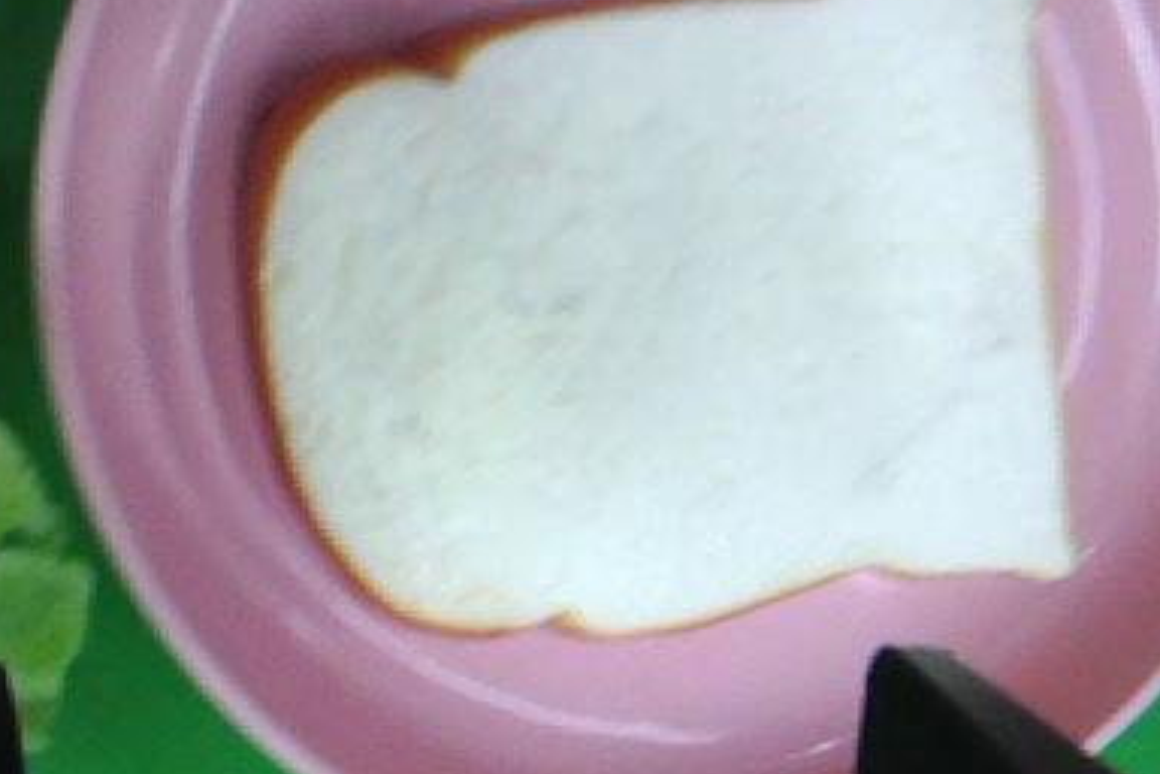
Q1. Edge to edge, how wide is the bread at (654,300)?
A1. 12.4cm

